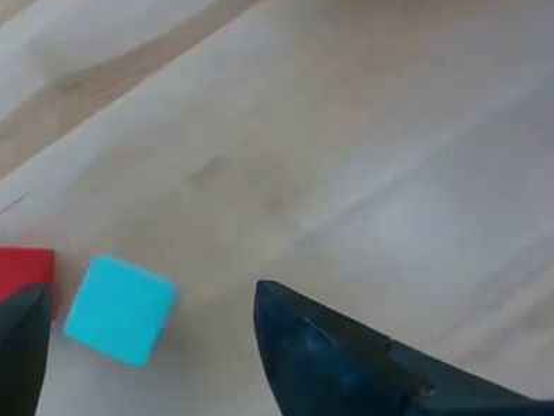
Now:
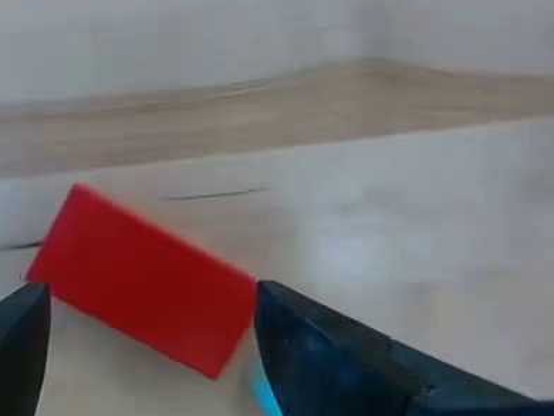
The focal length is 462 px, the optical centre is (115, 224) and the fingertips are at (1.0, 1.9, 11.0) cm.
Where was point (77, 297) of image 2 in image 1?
out of view
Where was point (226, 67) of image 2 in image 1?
out of view
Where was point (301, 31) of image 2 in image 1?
[9, 83]
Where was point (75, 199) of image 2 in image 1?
out of view
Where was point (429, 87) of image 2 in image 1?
[98, 78]
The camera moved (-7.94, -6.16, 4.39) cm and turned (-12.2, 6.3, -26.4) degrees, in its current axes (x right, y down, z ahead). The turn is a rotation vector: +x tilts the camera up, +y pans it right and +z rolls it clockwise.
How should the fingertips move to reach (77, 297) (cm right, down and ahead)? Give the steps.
Match in image 1: out of view, so can't triangulate
Depth by eye ≈ 12.5 cm
Right of the camera = (x - centre x) * depth / focal length = (77 - 115) * 12.5 / 462 = -1.0 cm
Down from the camera = (y - centre y) * depth / focal length = (297 - 224) * 12.5 / 462 = 2.0 cm
Offset = (right, down, depth) - fingertips = (-1.0, 2.0, 12.5) - (1.0, 1.9, 11.0) = (-2.0, 0.1, 1.5) cm
Between the fingers? maybe
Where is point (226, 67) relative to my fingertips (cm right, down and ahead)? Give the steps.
Match in image 1: out of view, so can't triangulate
Depth by eye ≈ 13.4 cm
Right of the camera = (x - centre x) * depth / focal length = (226 - 115) * 13.4 / 462 = 3.2 cm
Down from the camera = (y - centre y) * depth / focal length = (67 - 224) * 13.4 / 462 = -4.6 cm
Offset = (right, down, depth) - fingertips = (3.2, -4.6, 13.4) - (1.0, 1.9, 11.0) = (2.2, -6.5, 2.4) cm
Between the fingers? no
